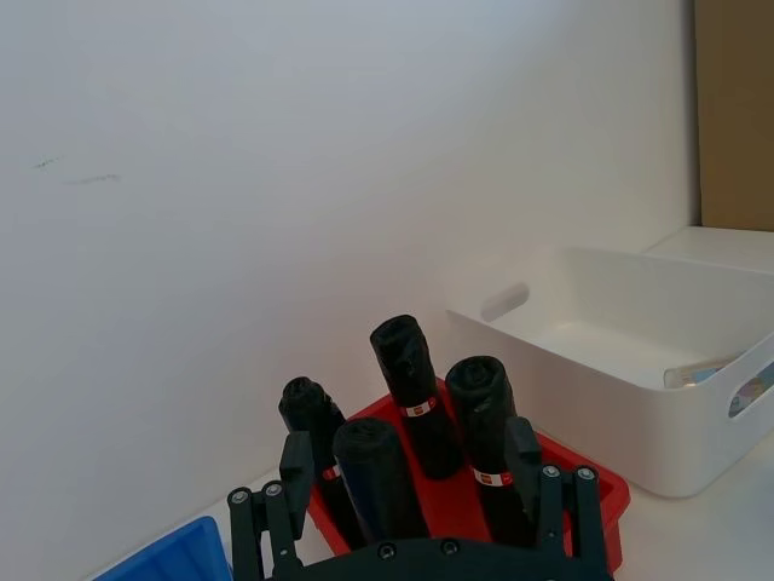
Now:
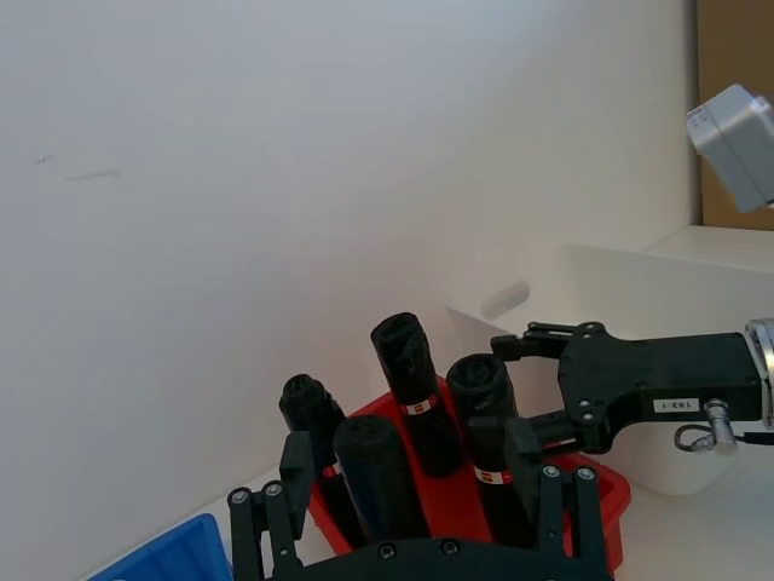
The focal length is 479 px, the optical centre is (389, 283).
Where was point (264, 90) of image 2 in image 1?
[263, 93]
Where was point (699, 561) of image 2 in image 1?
[698, 562]
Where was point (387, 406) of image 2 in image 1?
[387, 408]
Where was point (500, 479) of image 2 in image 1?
[499, 482]
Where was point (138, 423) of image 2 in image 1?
[138, 426]
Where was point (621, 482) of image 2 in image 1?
[620, 483]
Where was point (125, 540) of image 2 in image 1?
[125, 543]
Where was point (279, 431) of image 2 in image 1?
[279, 434]
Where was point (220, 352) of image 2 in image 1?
[220, 355]
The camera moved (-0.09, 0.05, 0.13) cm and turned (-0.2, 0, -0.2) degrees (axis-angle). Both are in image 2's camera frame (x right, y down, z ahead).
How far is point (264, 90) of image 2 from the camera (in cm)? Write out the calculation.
Match in image 1: (263, 93)
Lens distortion: small
With the camera's turn undone = (263, 93) rotated by (0.2, 0, 0.2) degrees = (263, 91)
Disparity in x = 263 − 264 = -1 px, too small to triangulate
Estimated depth ≈ 46.2 cm
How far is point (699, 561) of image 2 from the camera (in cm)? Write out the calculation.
Match in image 1: (698, 562)
Lens distortion: small
With the camera's turn undone = (698, 562) rotated by (0.2, 0, 0.2) degrees = (696, 561)
Disparity in x = 696 − 699 = -3 px, too small to triangulate
Estimated depth ≈ 31.7 cm
